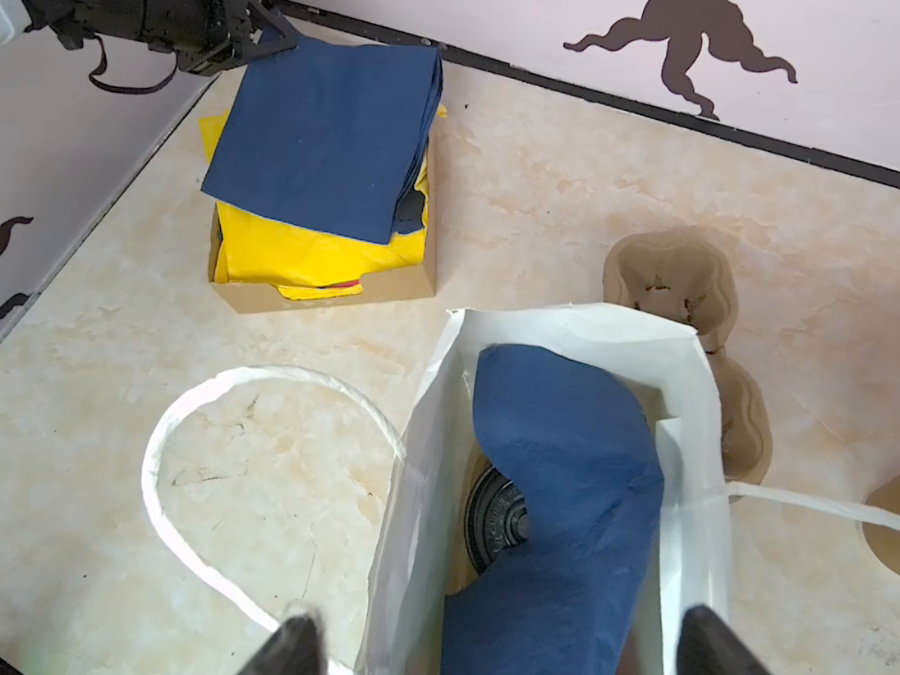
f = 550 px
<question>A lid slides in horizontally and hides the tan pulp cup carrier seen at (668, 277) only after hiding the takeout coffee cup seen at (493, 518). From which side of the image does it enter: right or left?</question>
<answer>left</answer>
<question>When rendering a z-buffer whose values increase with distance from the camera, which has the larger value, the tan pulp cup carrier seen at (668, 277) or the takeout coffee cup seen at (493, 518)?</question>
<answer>the tan pulp cup carrier</answer>
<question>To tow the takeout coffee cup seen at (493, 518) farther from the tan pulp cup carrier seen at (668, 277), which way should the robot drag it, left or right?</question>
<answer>left</answer>
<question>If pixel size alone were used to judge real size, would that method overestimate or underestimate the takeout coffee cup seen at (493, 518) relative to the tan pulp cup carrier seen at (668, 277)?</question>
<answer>overestimate</answer>
